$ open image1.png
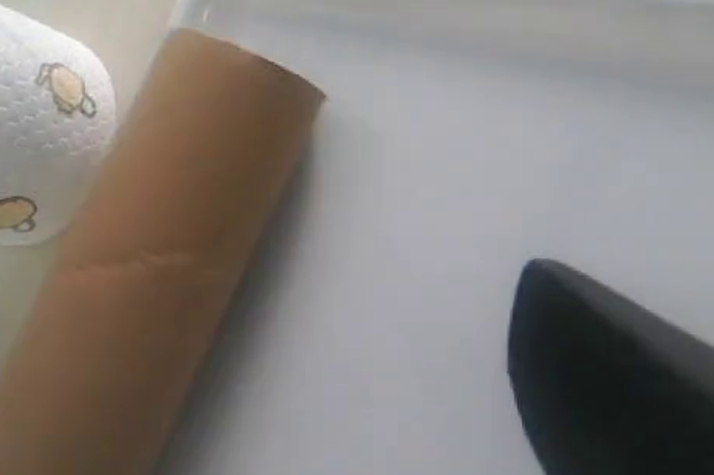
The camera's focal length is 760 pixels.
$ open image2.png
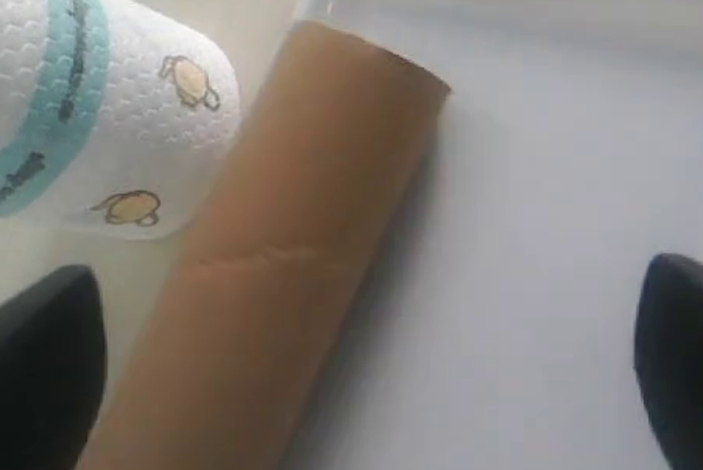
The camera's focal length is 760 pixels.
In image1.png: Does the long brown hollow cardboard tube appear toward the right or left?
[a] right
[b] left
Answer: b
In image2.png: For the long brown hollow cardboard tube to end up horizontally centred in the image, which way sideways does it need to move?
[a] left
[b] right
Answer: b
